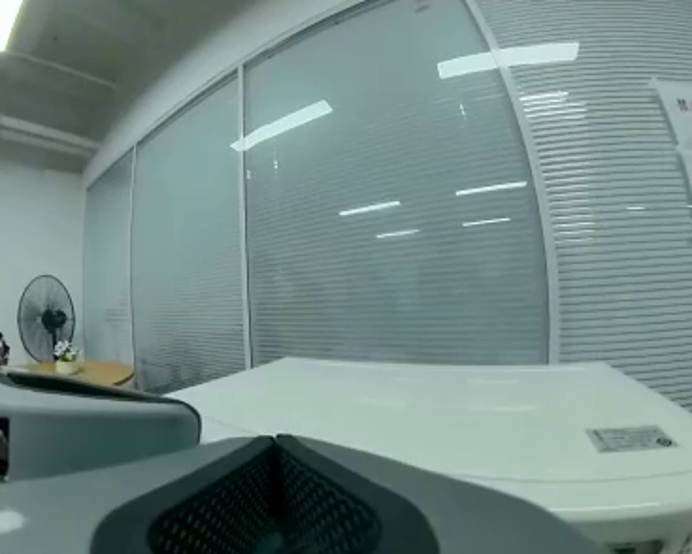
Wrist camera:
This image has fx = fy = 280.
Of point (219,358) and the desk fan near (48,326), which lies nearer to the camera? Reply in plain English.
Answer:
Of point (219,358) and the desk fan near (48,326), nearest the camera position is point (219,358).
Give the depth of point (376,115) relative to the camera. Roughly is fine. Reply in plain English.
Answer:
Point (376,115) has a depth from the camera of 0.97 metres.
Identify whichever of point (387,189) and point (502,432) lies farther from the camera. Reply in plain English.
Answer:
Comparing point (502,432) and point (387,189), the more distant object is point (387,189).
